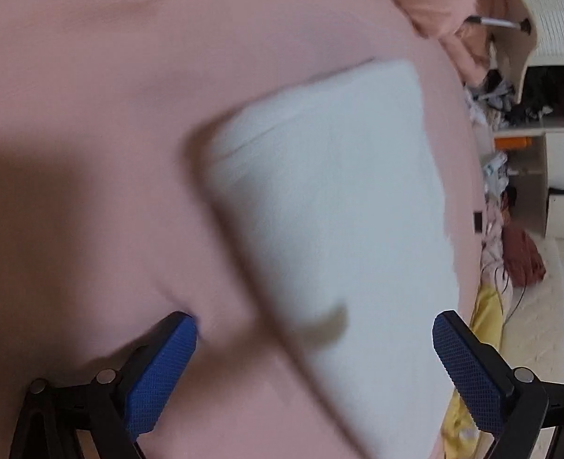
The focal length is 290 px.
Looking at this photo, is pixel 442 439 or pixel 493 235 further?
pixel 493 235

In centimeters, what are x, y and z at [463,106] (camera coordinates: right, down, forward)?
(60.0, -42.3, 76.9)

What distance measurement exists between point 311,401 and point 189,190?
13.1 cm

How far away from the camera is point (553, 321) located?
2.547 feet

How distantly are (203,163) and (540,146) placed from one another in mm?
1648

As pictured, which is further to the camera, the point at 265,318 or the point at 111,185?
the point at 265,318

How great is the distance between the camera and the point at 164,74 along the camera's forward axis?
0.085 meters

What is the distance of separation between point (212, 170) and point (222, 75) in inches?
1.62

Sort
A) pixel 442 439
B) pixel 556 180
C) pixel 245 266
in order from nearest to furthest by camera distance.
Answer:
1. pixel 245 266
2. pixel 442 439
3. pixel 556 180

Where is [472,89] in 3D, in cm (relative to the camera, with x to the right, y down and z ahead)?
(81.4, -62.3, 94.8)

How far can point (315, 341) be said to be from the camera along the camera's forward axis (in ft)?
0.434

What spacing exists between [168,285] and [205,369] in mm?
36

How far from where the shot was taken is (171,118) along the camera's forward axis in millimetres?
90

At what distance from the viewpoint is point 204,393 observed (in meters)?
0.096

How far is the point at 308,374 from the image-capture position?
0.142m

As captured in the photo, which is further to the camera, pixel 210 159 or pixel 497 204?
pixel 497 204

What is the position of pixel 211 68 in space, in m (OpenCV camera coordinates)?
(-0.030, -0.063, 0.100)

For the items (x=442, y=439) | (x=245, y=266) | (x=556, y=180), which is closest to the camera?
(x=245, y=266)

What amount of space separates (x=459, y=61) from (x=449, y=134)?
506mm

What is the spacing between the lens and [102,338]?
70 mm

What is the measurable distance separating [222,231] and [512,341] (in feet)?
4.292

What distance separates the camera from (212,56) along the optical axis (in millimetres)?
99

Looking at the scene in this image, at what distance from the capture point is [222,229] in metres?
0.107
